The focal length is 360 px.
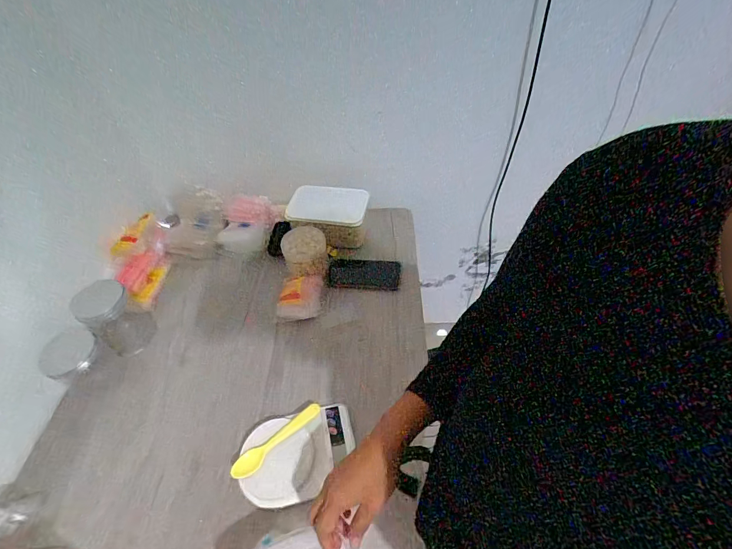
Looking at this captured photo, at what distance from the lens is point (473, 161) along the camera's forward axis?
0.880 metres

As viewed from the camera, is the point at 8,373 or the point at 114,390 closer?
the point at 8,373

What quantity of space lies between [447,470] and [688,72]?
1.069 meters

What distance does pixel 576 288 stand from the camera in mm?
348

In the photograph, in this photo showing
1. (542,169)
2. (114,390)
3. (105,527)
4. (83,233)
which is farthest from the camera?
(542,169)

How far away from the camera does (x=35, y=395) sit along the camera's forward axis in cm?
57.9

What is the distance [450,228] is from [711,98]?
69.6cm

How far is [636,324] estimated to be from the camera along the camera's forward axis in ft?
1.116

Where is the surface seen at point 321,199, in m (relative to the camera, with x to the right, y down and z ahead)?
(-0.113, -0.189, 0.911)

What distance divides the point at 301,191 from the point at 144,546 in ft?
2.337

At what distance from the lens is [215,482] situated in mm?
577

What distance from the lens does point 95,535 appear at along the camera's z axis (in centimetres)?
52.5

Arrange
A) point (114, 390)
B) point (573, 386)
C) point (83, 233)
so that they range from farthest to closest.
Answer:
point (83, 233), point (114, 390), point (573, 386)

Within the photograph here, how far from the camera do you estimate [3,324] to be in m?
0.555

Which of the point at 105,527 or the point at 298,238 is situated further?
the point at 298,238

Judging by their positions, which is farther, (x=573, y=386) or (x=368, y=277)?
(x=368, y=277)

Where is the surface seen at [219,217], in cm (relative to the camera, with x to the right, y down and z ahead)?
(-33.9, -13.3, 83.9)

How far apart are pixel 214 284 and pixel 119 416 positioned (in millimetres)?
298

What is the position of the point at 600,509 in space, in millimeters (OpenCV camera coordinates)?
(226, 225, 349)

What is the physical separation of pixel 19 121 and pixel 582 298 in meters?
0.915

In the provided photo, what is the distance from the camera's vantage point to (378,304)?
2.521 feet

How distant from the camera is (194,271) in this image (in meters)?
0.822

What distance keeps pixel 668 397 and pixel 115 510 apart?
2.417 ft
